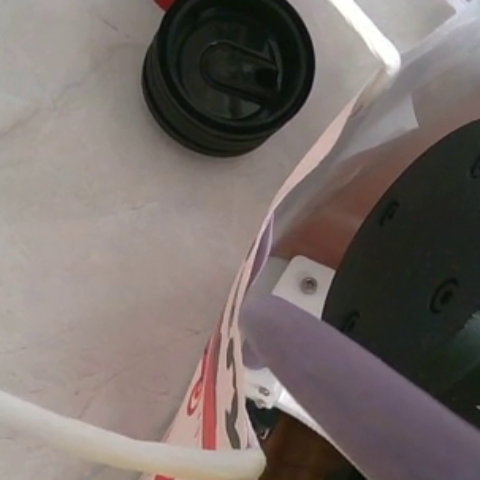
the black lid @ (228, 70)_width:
0.10 m
